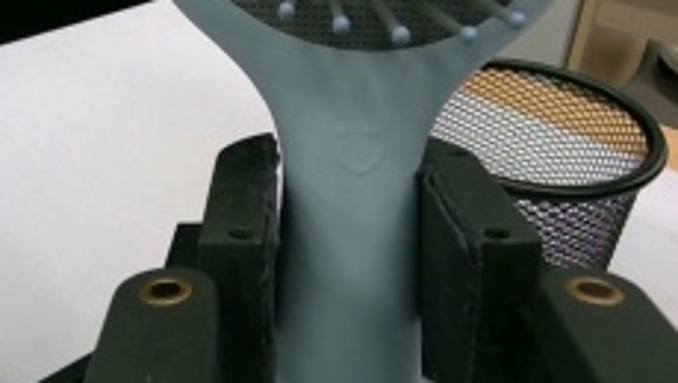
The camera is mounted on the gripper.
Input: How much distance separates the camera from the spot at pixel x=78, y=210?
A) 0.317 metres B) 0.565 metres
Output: A)
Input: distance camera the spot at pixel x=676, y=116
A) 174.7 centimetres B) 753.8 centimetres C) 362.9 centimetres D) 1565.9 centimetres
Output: A)
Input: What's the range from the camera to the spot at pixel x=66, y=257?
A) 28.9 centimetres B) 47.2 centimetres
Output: A)
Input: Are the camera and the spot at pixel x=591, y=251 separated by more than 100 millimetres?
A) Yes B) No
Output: A)
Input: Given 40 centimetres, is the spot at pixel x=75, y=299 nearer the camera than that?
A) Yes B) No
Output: A)
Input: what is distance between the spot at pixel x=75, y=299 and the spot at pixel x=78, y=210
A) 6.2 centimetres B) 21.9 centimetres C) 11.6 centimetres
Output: A)
